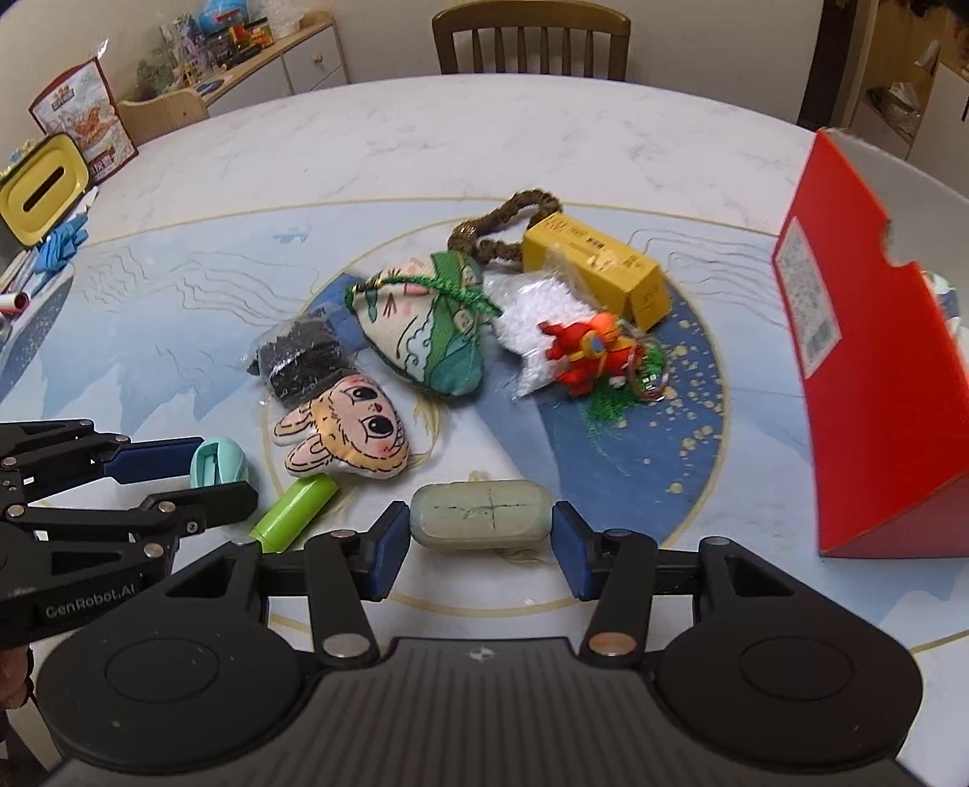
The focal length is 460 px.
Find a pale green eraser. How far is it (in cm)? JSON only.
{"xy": [481, 515], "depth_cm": 13.9}
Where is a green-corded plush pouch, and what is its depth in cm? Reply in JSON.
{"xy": [430, 332], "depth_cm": 20.0}
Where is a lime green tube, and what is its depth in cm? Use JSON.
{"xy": [293, 511], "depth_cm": 18.1}
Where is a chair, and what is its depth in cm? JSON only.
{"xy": [531, 15], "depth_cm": 74.0}
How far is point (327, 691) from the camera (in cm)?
4.6
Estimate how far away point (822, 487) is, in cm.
17.3
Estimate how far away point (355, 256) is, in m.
0.29
